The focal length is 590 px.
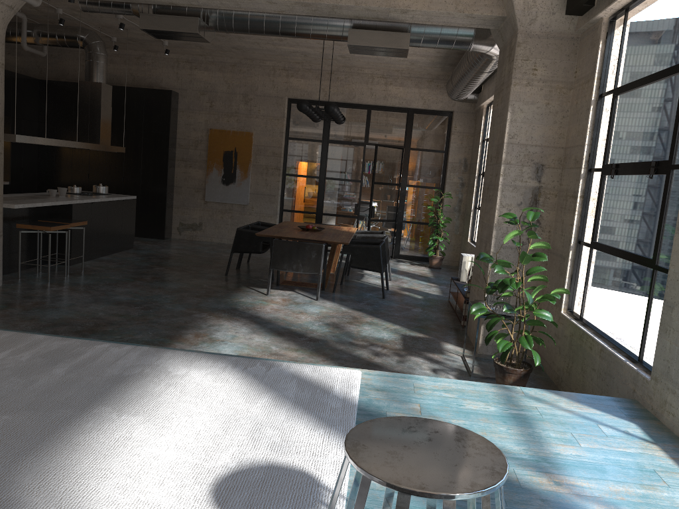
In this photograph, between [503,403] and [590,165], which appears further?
[590,165]

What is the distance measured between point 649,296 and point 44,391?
355cm

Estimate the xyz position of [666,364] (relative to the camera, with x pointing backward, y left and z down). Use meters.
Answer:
(-3.31, -1.84, 0.62)

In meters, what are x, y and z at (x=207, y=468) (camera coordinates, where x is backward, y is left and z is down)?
(-2.34, 0.53, 0.85)

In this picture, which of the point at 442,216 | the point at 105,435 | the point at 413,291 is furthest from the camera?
the point at 442,216

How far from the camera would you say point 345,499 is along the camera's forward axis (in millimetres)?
2209

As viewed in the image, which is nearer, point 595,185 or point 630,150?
point 630,150

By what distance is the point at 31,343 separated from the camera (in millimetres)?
3636

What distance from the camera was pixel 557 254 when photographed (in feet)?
18.1

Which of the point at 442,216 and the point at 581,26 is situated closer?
the point at 581,26

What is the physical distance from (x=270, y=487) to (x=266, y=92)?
10685mm

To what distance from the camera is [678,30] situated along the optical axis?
371cm

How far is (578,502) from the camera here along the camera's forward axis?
235 cm

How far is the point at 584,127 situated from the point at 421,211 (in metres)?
7.22

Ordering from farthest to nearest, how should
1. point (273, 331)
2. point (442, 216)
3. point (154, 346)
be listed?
1. point (442, 216)
2. point (273, 331)
3. point (154, 346)

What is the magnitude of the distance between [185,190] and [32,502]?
1082 centimetres

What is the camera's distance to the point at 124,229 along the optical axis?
10208 millimetres

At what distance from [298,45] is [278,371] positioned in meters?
7.91

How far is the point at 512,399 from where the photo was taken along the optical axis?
3.44 m

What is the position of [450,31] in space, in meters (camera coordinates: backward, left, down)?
(-6.48, -1.22, -2.46)

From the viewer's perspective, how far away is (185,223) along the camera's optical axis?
12476 mm

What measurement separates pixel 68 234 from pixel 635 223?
6.82 metres

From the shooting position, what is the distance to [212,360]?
11.9 feet
